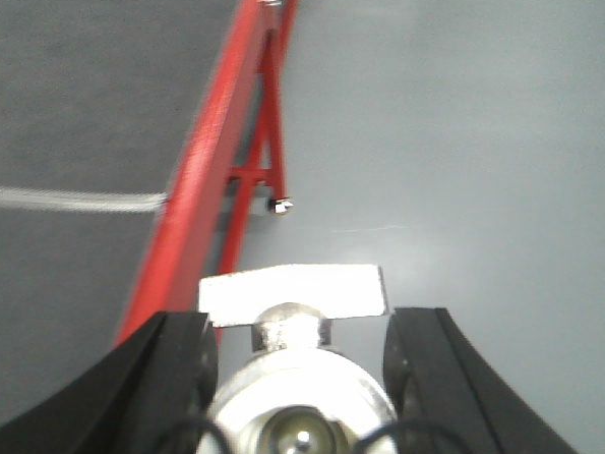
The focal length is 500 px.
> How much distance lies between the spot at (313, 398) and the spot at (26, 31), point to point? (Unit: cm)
87.2
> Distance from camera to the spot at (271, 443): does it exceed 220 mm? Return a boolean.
false
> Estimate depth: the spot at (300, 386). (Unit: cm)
11.5
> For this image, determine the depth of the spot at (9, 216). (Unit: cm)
59.1
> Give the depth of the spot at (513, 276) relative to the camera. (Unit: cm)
141.0
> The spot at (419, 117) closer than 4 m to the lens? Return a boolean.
true
